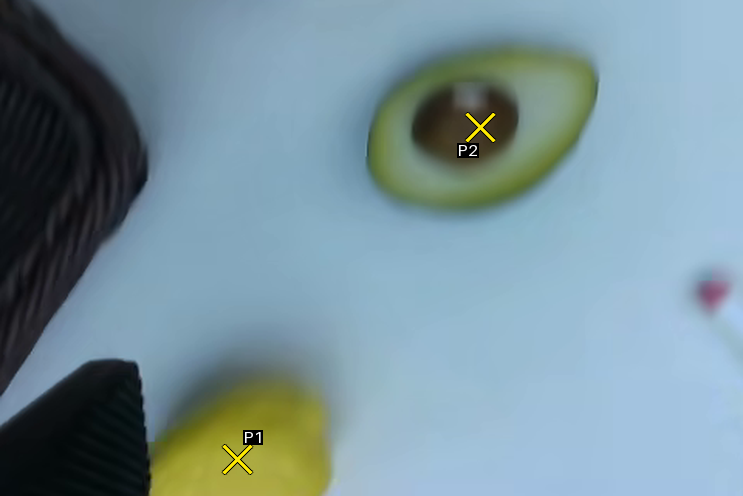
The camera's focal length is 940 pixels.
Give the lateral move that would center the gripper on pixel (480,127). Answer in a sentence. The side-to-side move that centers the gripper on pixel (480,127) is 19 mm to the right.
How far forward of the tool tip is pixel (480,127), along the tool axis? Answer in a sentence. The along-axis distance from the fingertips to pixel (480,127) works out to 214 mm.
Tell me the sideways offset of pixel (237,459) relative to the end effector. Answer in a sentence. To line the gripper up with pixel (237,459), it needs to move 68 mm to the left.
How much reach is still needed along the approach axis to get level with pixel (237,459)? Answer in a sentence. The forward offset of pixel (237,459) from the gripper's fingertips along the tool axis is 165 mm.
